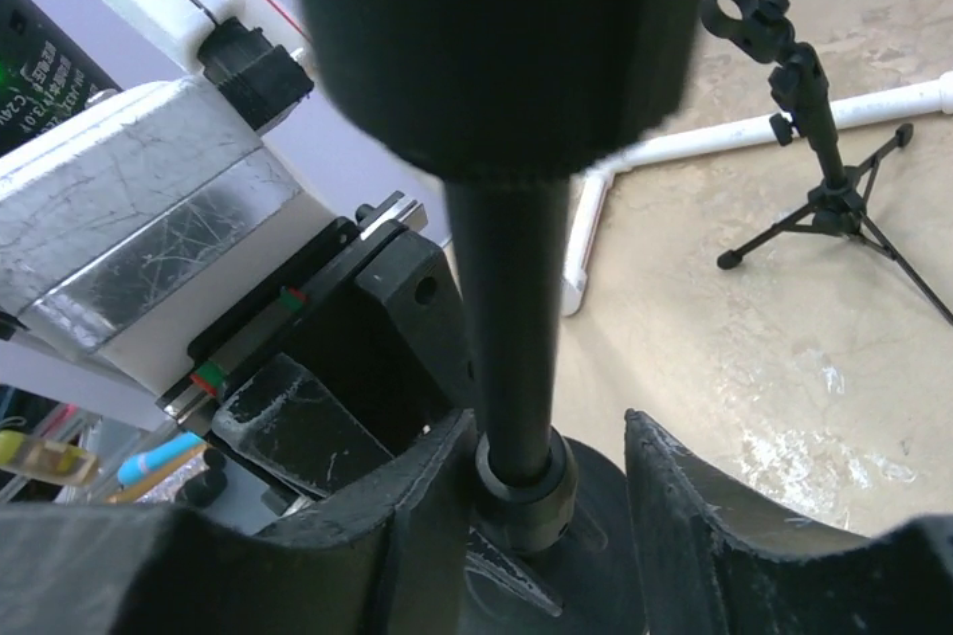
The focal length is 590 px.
**If this photo is mirrored horizontally, which side of the thin black rod near (508, 222) will the small black tripod near (760, 34) be on, right or left?**
Left

**If the thin black rod near (508, 222) and the small black tripod near (760, 34) swapped places, would the thin black rod near (508, 222) end up farther from the camera than it is now?**
Yes

**Rotating the image by a full turn, which half holds the small black tripod near (760, 34), right or left?**
Right

